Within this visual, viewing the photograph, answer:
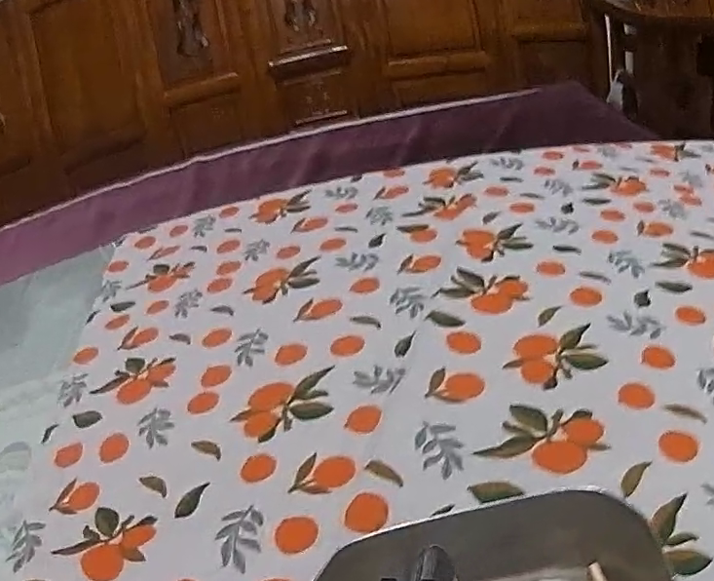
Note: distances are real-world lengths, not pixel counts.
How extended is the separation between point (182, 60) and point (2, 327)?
0.799 meters

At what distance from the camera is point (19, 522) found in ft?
1.013

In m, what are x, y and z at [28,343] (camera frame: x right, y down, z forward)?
(-0.297, 0.031, 0.485)

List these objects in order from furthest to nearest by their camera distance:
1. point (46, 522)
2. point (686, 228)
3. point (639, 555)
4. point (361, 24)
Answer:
point (361, 24)
point (686, 228)
point (46, 522)
point (639, 555)

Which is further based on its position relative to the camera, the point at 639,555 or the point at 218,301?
the point at 218,301

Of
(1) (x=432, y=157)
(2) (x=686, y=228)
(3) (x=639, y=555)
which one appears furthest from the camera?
(1) (x=432, y=157)

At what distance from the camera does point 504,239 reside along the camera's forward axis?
0.460 m

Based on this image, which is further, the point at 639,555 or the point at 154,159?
the point at 154,159

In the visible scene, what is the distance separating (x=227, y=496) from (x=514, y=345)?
188 millimetres

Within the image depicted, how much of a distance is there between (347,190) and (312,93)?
66.7cm

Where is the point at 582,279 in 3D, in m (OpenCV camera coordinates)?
(0.155, -0.013, 0.399)

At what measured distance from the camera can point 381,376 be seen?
0.350m

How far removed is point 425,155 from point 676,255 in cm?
56.8

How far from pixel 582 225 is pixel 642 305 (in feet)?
0.377

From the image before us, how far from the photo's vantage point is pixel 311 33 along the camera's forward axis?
3.743 feet

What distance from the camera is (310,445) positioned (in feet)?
1.029

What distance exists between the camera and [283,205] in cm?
58.6

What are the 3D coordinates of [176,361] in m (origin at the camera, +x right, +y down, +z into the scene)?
(-0.126, 0.045, 0.405)

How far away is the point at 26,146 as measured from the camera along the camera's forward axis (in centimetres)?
118.2

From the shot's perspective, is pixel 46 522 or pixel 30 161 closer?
pixel 46 522

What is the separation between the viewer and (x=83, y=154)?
1.193 m

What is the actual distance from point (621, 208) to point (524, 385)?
0.795ft

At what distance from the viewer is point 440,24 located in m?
1.135
